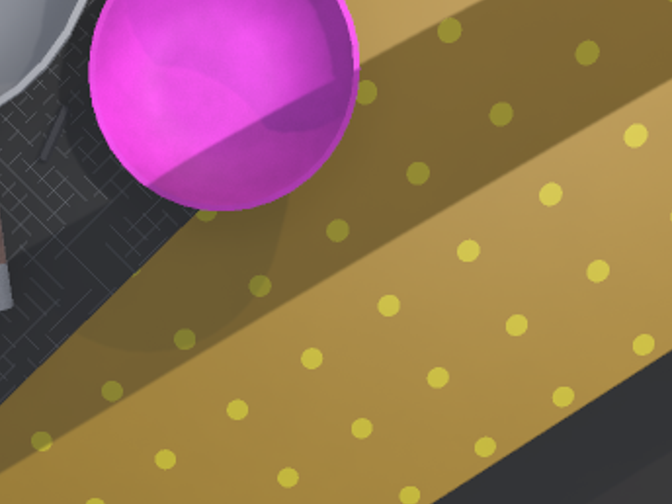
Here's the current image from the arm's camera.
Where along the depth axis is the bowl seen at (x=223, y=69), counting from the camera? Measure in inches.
15.3

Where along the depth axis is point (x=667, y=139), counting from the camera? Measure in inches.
17.8

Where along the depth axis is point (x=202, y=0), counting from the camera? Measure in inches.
14.9

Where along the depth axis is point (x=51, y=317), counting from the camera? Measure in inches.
15.0

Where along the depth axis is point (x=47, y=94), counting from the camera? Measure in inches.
14.6

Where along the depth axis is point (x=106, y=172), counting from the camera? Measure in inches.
15.0

